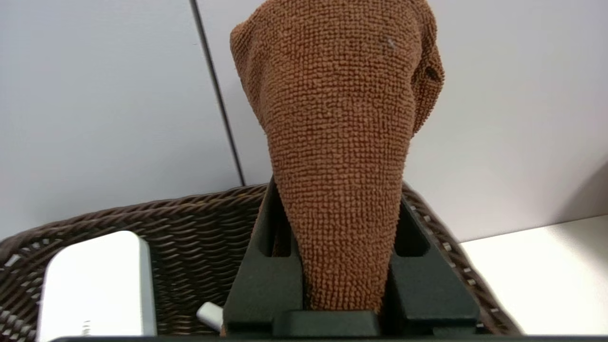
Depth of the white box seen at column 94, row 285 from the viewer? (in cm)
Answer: About 18.9 cm.
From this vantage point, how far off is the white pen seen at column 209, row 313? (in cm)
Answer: 23.5 cm, roughly.
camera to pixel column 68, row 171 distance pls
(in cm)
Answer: Roughly 21.2 cm from the viewpoint.
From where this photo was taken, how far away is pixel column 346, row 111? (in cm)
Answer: Roughly 6.2 cm from the viewpoint.
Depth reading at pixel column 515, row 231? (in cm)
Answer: Around 30.3 cm.
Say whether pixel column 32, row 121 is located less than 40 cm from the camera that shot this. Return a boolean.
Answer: True
